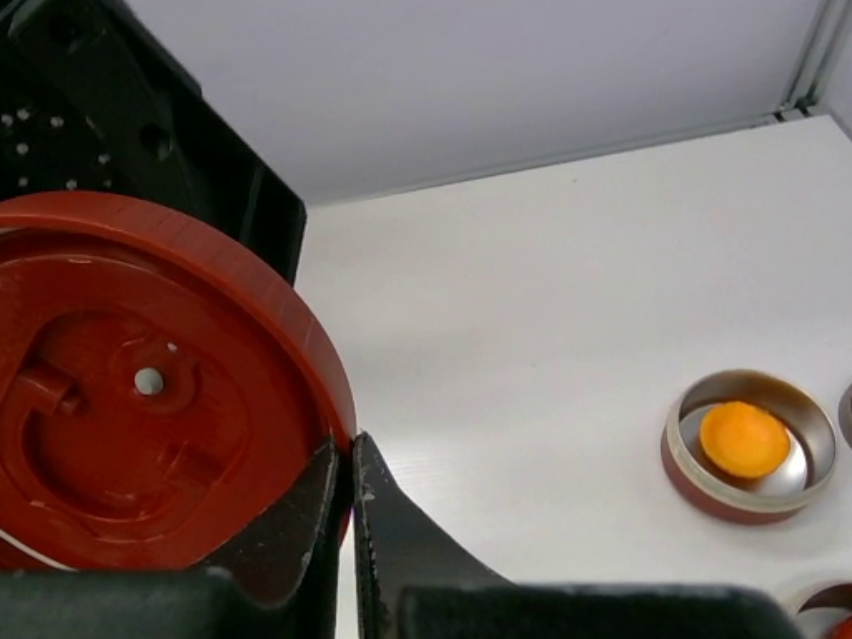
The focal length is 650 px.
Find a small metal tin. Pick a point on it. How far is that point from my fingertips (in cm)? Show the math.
Where the fingertips would meet: at (346, 448), depth ≈ 14.9 cm
Small metal tin: at (767, 500), depth ≈ 45.9 cm
Ahead = object depth − fingertip depth = 45.9 − 14.9 = 31.0 cm
Right of the fingertips ≈ 29.2 cm
Down from the fingertips ≈ 7.9 cm
Total distance = √(ahead² + right² + down²) = √(31.0² + 29.2² + 7.9²) = 43.3 cm
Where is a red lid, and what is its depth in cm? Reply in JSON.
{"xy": [80, 366], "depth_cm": 15.0}
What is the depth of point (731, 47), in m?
0.729
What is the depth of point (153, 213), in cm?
13.2
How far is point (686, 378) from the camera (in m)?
0.576
